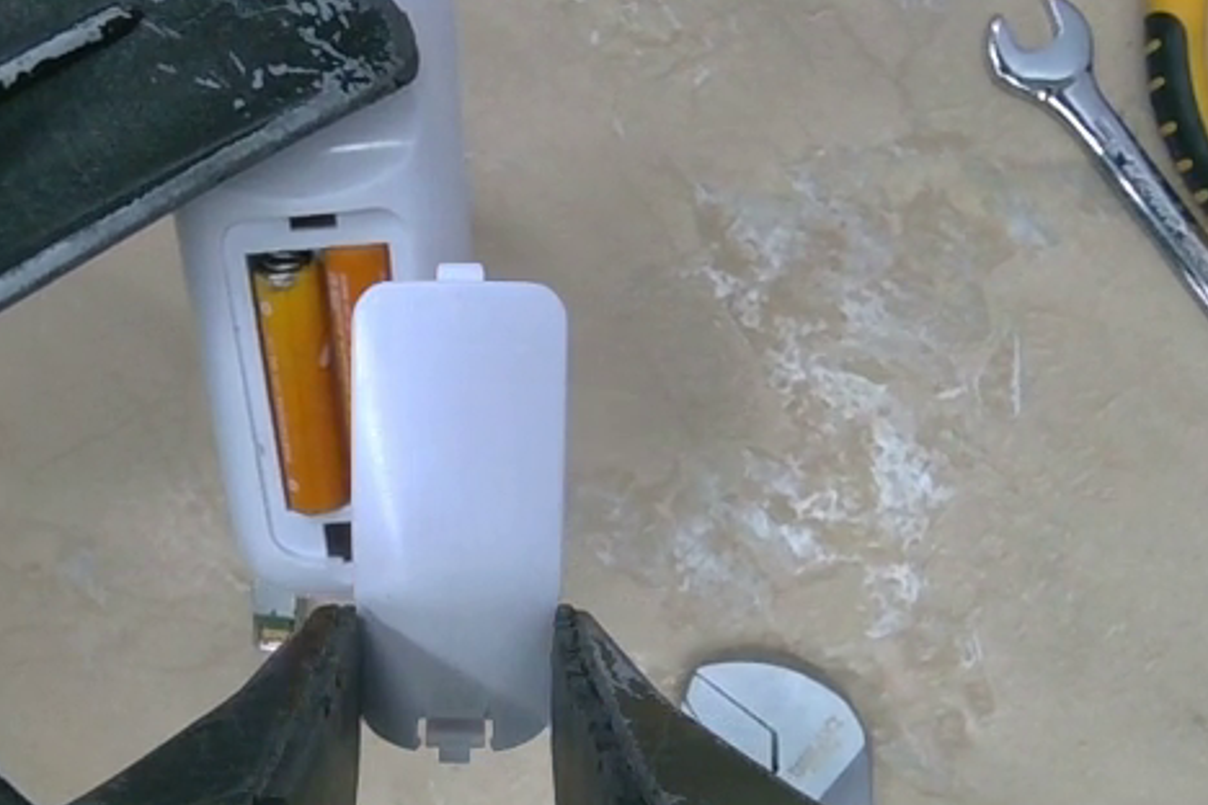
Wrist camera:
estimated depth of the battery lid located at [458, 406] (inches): 5.6
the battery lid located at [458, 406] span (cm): 6.5
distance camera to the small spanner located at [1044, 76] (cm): 28.1
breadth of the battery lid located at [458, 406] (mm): 27
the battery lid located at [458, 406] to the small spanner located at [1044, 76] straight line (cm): 22.1
